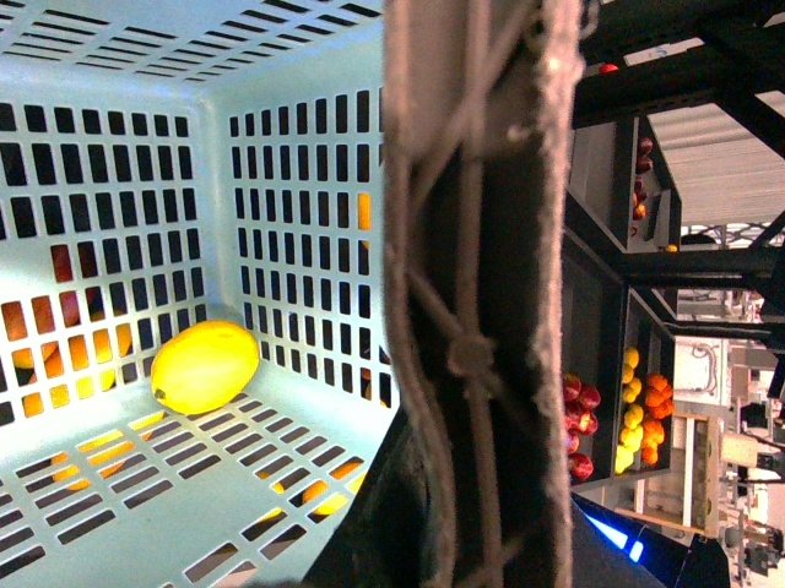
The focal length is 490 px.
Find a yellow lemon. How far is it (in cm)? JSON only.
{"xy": [205, 366], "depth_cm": 31.4}
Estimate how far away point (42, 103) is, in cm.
25.0
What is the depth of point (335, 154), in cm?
27.5
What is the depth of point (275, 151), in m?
0.30
